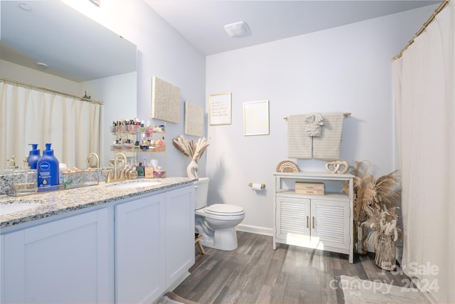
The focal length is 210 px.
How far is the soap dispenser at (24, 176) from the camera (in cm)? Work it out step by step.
Endpoints: (27, 161), (27, 194)
Real span: about 19.1 cm
Span in pixels = 194 - 161 = 33 px
Depth = focal length * real span / span in pixels = 210 * 19.1 / 33 = 121.5 cm
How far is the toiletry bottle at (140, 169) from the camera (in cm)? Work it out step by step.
Endpoints: (140, 162), (140, 177)
Real span: about 14.6 cm
Span in pixels = 177 - 162 = 15 px
Depth = focal length * real span / span in pixels = 210 * 14.6 / 15 = 204.4 cm
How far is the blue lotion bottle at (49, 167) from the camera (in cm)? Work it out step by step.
Endpoints: (47, 143), (48, 190)
Real span: about 29.1 cm
Span in pixels = sqrt((48 - 47)^2 + (190 - 143)^2) = 47 px
Depth = focal length * real span / span in pixels = 210 * 29.1 / 47 = 130.0 cm
